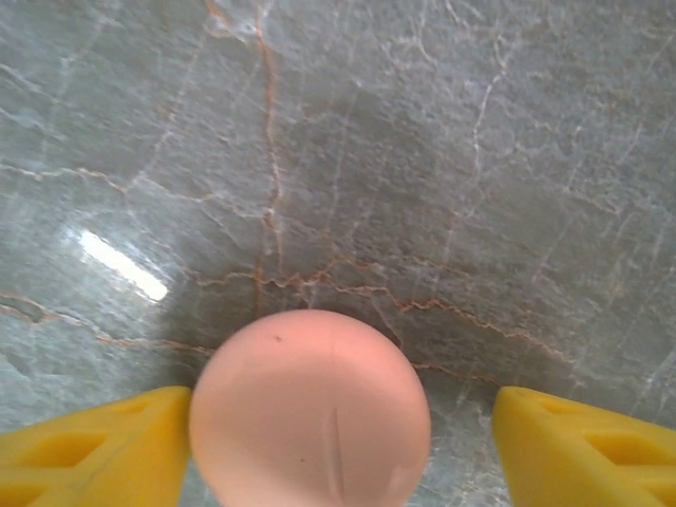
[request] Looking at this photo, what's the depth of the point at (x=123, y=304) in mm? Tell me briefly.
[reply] Looks like 94 mm.
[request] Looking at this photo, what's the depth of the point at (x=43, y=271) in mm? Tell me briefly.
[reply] Looks like 93 mm.
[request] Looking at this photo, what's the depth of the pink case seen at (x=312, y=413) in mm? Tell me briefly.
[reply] Looks like 76 mm.
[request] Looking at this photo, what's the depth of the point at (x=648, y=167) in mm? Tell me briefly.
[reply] Looks like 83 mm.
